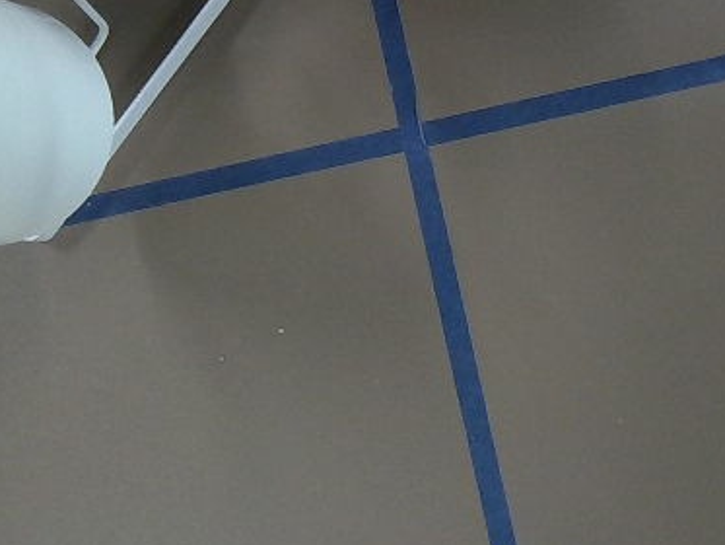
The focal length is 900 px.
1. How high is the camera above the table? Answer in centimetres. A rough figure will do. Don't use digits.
thirty-six centimetres
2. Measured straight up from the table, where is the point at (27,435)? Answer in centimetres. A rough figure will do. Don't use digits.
zero centimetres
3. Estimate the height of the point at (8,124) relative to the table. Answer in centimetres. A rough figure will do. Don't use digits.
fourteen centimetres
